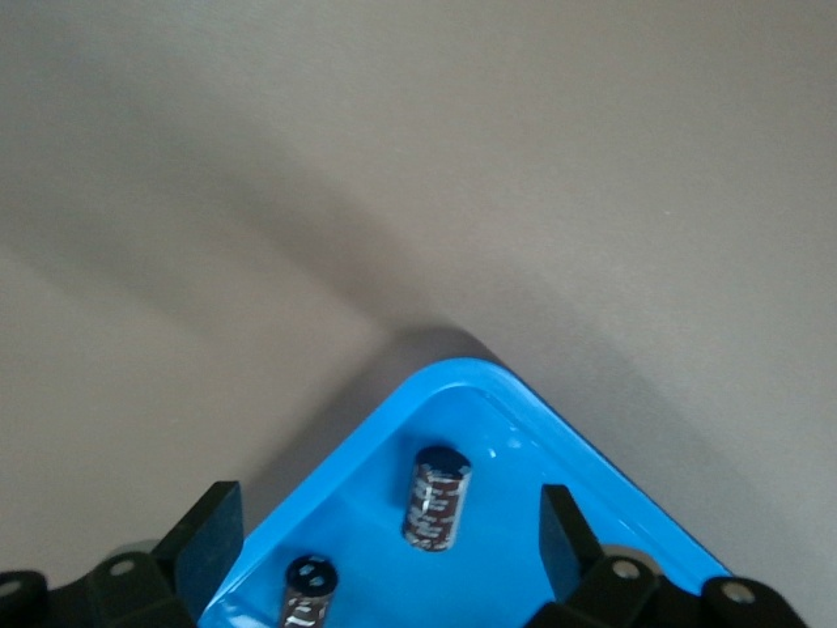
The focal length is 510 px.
How far to the side of the end effector does the capacitor at pixel 441,496 lie (inches)?

Right: 0.8 inches.

Along the gripper's pointing direction, would the capacitor at pixel 441,496 lie beyond a 7 inches advance?

No.

